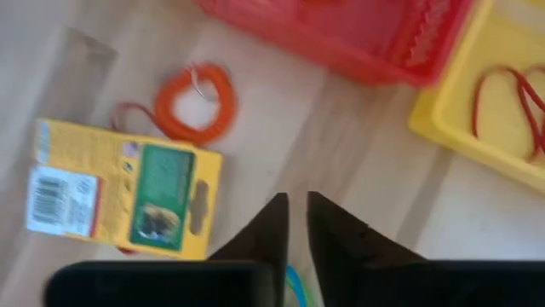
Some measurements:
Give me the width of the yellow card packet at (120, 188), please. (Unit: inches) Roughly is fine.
approx. 3 in
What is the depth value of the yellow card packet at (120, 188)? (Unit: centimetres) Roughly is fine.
approx. 17 cm
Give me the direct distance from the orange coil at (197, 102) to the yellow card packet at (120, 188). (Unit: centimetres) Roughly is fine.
approx. 7 cm
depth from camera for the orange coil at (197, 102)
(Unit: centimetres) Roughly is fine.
approx. 18 cm
